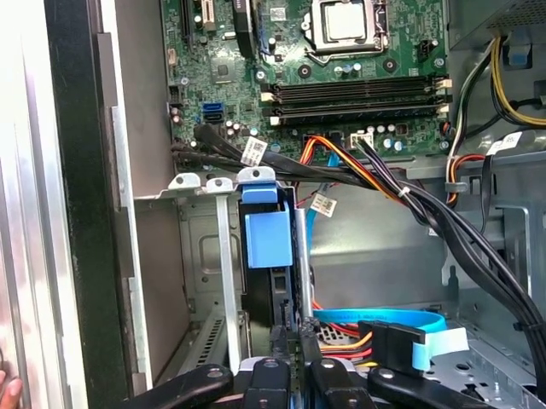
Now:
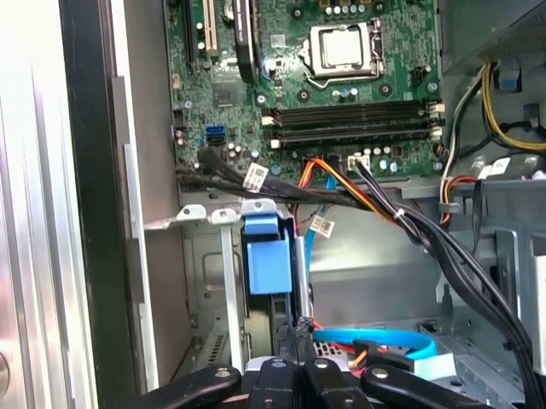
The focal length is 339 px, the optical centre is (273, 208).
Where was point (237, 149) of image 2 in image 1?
[235, 127]
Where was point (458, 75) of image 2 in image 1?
[466, 50]
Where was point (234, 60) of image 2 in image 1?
[232, 33]
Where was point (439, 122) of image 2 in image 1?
[446, 98]
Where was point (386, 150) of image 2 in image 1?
[391, 128]
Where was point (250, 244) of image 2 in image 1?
[248, 216]
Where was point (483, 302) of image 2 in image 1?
[493, 280]
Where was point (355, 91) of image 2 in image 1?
[358, 67]
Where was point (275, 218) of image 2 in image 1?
[274, 187]
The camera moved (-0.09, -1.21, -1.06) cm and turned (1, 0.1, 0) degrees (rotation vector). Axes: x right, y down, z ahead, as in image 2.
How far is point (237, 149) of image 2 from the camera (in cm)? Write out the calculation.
In image 1: (235, 127)
Lens distortion: small
With the camera's turn undone = (235, 127) rotated by (-1, -0.1, 0) degrees = (235, 133)
Parallax in y = 133 - 149 = -16 px
Pixels from centre = 133 - 208 = -75 px
Depth = (focal length · move down - pixels from centre · move ahead) / parallax = (339 · (-1.21) - (-75) · (-1.06)) / (-16) = (-410.19 - 79.5) / (-16) = -489.69 / (-16) = 30.6 cm
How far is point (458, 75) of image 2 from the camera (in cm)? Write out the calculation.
In image 1: (466, 50)
Lens distortion: small
With the camera's turn undone = (466, 50) rotated by (-1, -0.1, 0) degrees = (464, 57)
Parallax in y = 57 - 75 = -18 px
Pixels from centre = 57 - 208 = -151 px
Depth = (focal length · move down - pixels from centre · move ahead) / parallax = (339 · (-1.21) - (-151) · (-1.06)) / (-18) = (-410.19 - 160.06) / (-18) = -570.25 / (-18) = 31.7 cm
